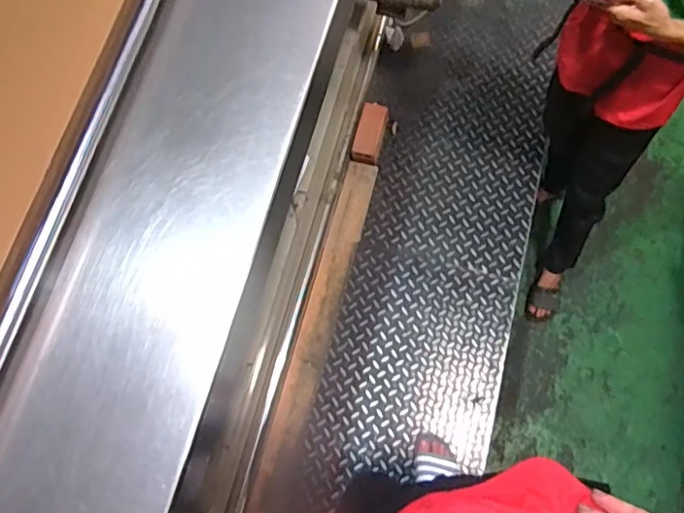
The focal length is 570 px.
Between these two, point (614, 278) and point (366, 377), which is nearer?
point (366, 377)

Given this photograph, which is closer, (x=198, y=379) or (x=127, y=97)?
(x=198, y=379)

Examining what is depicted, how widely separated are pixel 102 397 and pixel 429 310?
979mm

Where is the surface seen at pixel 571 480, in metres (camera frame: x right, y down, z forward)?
(0.251, 0.243, 0.610)

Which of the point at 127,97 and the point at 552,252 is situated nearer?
the point at 127,97

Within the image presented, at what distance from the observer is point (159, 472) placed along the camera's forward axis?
0.810 meters

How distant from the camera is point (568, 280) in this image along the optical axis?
6.719 feet

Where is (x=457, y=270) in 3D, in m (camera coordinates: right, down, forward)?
(0.342, 0.040, 1.656)

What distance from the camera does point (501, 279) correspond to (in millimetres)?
1641

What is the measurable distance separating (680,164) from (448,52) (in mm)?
1043

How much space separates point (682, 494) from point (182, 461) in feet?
5.480

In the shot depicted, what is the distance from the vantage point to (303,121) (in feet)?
3.175

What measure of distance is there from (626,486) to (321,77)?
1.594 m

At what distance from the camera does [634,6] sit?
936 millimetres

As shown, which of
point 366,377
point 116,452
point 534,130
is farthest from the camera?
point 534,130

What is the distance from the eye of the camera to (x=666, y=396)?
1.939 m

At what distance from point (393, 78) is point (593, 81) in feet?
2.354

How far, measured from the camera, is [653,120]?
49.91 inches

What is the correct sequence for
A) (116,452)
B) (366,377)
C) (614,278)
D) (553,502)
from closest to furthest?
(553,502)
(116,452)
(366,377)
(614,278)

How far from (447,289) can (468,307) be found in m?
0.081

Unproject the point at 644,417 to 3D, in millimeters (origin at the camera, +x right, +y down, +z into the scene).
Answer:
(1069, 565, 1960)

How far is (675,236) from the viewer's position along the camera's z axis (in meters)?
2.055

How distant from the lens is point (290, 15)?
0.994m
